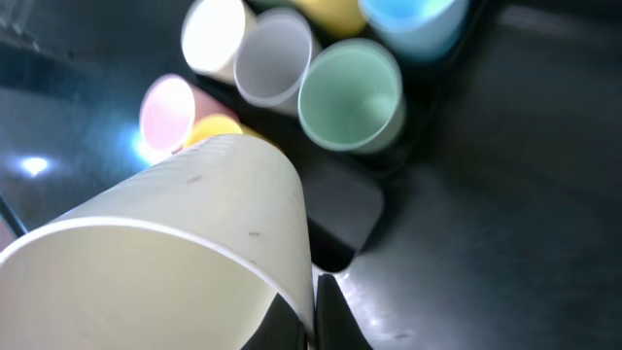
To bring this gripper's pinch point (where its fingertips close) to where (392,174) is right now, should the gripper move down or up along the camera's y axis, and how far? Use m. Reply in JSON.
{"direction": "up", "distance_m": 0.038}

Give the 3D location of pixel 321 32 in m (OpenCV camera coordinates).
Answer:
(0.011, -0.136, 0.297)

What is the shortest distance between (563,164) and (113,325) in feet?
0.945

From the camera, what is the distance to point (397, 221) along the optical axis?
0.282m

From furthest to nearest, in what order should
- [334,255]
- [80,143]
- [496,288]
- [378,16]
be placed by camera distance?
[80,143] > [334,255] > [496,288] > [378,16]

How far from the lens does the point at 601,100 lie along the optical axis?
0.738 ft

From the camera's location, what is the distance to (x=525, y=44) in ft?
0.813

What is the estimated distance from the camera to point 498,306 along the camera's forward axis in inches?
9.60

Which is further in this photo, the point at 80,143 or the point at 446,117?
the point at 80,143

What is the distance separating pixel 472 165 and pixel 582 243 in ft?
0.295

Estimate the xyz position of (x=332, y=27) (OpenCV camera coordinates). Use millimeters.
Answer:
(21, -137, 289)

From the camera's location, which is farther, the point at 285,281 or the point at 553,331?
the point at 553,331

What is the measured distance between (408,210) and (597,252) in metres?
0.130

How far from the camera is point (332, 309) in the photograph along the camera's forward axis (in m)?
0.075

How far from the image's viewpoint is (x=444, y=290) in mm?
261

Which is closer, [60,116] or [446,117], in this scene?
[446,117]

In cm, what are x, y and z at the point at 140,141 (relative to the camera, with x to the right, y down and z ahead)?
(-24.1, -5.2, 45.1)

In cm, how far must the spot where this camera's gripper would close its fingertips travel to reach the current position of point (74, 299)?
7.2

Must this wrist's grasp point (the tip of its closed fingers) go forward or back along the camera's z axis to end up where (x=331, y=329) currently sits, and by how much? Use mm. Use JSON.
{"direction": "back", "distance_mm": 30}

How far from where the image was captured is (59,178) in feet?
1.739

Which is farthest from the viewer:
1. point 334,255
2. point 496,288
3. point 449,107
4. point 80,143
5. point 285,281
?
point 80,143

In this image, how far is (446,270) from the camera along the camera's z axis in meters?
0.262

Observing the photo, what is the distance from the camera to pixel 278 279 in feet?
0.223

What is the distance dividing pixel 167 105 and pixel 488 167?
30.4 centimetres

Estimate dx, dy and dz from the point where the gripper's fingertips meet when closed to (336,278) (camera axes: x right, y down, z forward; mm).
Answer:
(25, 61, 204)

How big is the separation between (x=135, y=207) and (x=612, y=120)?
0.297 meters

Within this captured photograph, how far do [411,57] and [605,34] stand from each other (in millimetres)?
132
